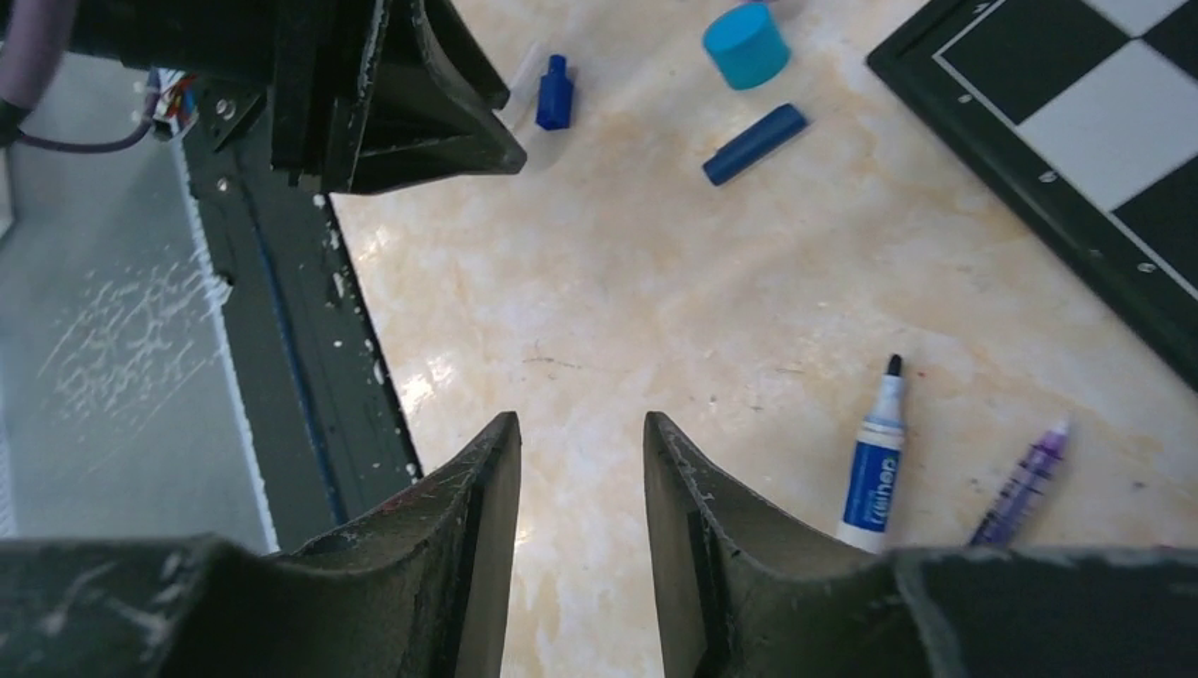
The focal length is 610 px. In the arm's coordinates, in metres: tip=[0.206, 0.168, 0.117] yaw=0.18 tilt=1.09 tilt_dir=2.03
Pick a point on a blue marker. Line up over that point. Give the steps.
Blue marker: at (879, 438)
Where the gripper would land: (713, 430)
Offset right in the picture ≈ 0.061 m
Offset up in the picture ≈ -0.004 m
Picture right, in the arm's axes = (cos(yaw), sin(yaw)) = (cos(0.18), sin(0.18)) = (0.984, 0.179)
Picture up, in the arm's axes = (-sin(yaw), cos(yaw)) = (-0.179, 0.984)
Move = offset right × picture right + offset up × picture up = 0.061 × (0.984, 0.179) + (-0.004) × (-0.179, 0.984) = (0.061, 0.007) m
New position = tip + move = (0.206, 0.168) + (0.061, 0.007) = (0.267, 0.175) m
Length of the move = √(0.061² + 0.007²) = 0.061 m
Lined up before moving (within 0.02 m)? 0.061 ≥ 0.02, so no
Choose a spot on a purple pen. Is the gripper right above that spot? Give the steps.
Purple pen: at (1020, 495)
Where the gripper would land: (713, 430)
Offset right in the picture ≈ 0.100 m
Offset up in the picture ≈ -0.021 m
Picture right, in the arm's axes = (cos(yaw), sin(yaw)) = (cos(0.18), sin(0.18)) = (0.984, 0.179)
Picture up, in the arm's axes = (-sin(yaw), cos(yaw)) = (-0.179, 0.984)
Move = offset right × picture right + offset up × picture up = 0.100 × (0.984, 0.179) + (-0.021) × (-0.179, 0.984) = (0.102, -0.003) m
New position = tip + move = (0.206, 0.168) + (0.102, -0.003) = (0.308, 0.165) m
Length of the move = √(0.102² + (-0.003)²) = 0.102 m
Lined up (within 0.02 m)? 0.102 ≥ 0.02, so no
